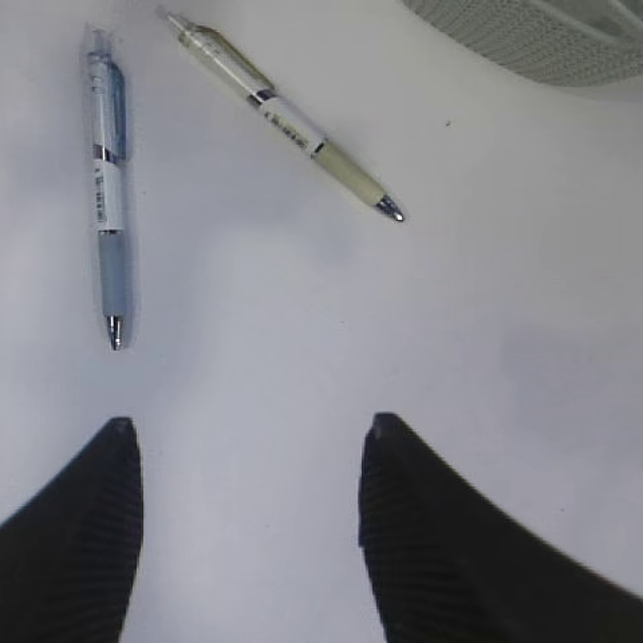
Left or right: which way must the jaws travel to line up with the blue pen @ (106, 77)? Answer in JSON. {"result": "left"}
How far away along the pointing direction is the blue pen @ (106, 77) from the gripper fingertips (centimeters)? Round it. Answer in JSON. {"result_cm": 22}
